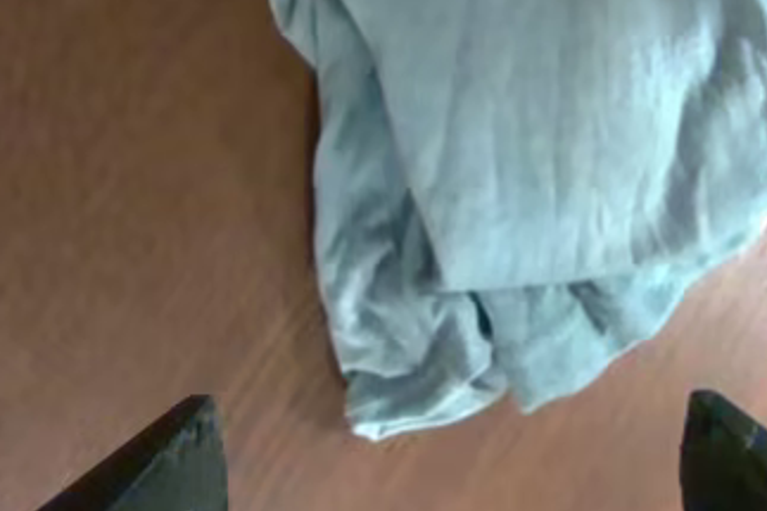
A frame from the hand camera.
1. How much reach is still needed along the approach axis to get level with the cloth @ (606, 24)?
~17.6 centimetres
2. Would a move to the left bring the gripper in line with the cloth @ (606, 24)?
No
